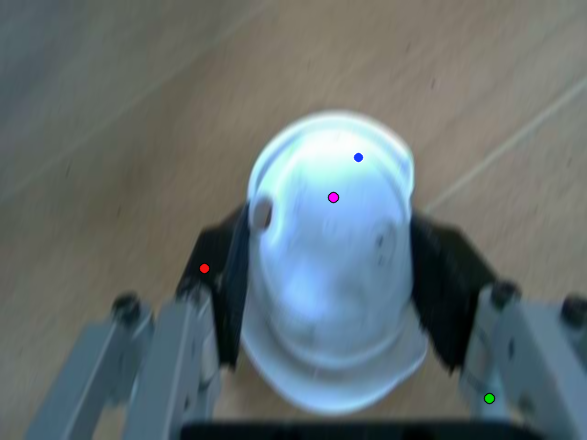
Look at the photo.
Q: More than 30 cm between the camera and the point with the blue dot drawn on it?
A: No.
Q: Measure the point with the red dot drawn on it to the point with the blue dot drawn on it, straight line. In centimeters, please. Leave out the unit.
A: 8.1
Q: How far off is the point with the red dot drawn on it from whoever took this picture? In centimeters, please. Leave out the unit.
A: 10.1
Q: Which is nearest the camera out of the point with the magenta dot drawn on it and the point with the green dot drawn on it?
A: point with the green dot drawn on it
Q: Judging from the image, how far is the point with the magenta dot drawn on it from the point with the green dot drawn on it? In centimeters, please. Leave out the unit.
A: 8.1
